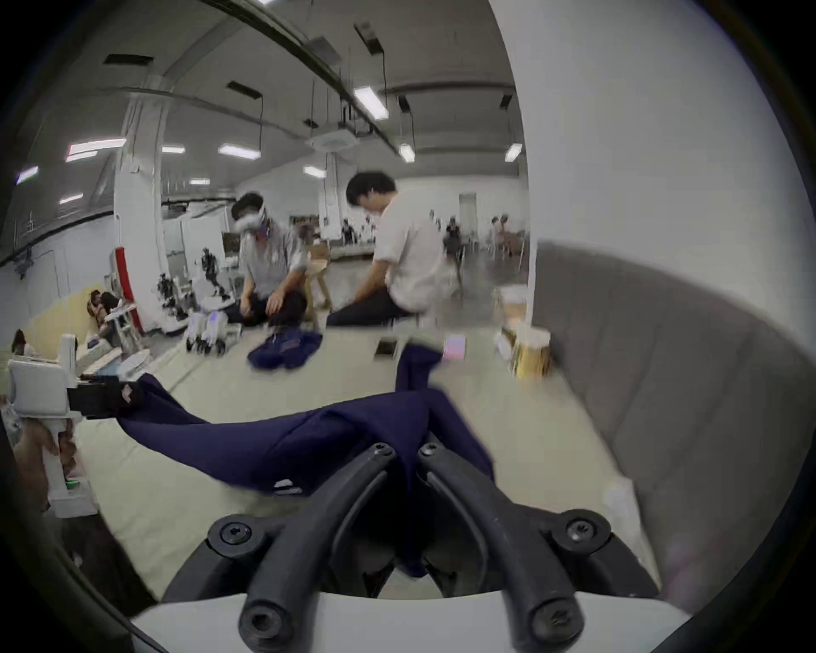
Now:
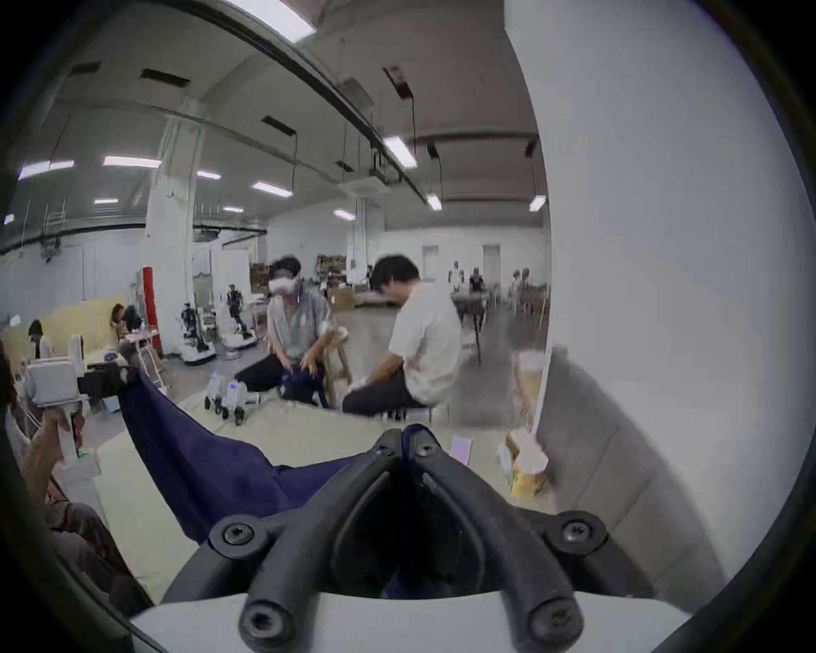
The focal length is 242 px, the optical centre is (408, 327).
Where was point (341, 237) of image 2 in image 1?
[313, 196]
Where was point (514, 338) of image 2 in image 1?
[495, 276]
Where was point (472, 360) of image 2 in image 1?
[455, 292]
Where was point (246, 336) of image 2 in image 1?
[225, 297]
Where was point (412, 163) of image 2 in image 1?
[383, 114]
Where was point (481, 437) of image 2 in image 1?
[474, 334]
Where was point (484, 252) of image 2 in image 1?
[460, 201]
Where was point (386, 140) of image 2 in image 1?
[357, 92]
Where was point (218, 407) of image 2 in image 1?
[199, 345]
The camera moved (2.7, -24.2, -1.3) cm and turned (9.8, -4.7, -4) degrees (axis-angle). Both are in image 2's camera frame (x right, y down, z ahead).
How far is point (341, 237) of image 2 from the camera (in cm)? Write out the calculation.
In image 1: (313, 196)
Lens distortion: too large to triangulate
Depth by eye ≈ 886.2 cm
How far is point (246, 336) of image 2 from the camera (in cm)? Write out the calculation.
In image 1: (225, 297)
Lens distortion: too large to triangulate
Depth by eye ≈ 370.4 cm
